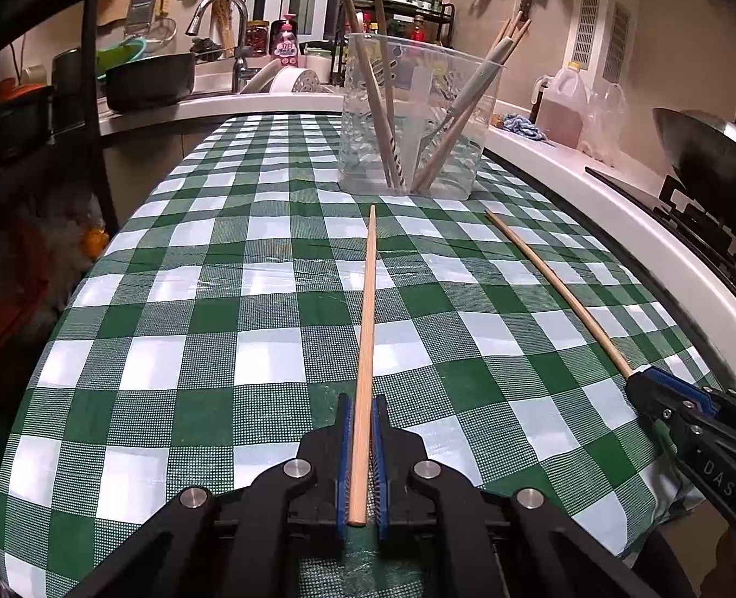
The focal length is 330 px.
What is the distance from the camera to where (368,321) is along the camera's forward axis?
0.16 metres

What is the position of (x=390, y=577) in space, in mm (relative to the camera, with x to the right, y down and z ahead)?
(8, 86, 77)

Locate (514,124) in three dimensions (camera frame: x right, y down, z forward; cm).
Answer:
(30.0, -36.2, 57.3)

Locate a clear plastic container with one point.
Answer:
[416,113]

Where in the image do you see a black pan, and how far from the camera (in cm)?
(151,78), 45.4 cm

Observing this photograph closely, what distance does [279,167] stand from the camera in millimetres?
345

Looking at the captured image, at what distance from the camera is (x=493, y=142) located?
0.51 meters

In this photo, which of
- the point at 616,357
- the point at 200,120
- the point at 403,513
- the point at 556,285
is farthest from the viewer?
the point at 200,120

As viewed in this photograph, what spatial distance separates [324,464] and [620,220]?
0.38 meters

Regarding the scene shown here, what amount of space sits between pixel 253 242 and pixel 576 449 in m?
0.23

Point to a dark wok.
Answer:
(714, 167)

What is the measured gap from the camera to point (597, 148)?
685 mm

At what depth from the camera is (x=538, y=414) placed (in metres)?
0.13

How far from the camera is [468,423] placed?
12.7 cm

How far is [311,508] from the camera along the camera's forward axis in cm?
6.4

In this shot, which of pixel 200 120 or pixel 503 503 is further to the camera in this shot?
pixel 200 120

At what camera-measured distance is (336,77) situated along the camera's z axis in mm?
970

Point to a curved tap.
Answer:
(242, 24)

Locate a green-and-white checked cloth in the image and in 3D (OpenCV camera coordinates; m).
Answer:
(232, 341), at (-0.064, 0.019, 0.148)

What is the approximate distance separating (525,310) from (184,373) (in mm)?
195

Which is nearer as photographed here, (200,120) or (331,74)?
(200,120)

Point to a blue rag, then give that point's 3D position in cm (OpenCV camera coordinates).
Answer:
[522,126], at (31.8, -36.0, 57.1)

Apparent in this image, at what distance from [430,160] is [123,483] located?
1.099 ft
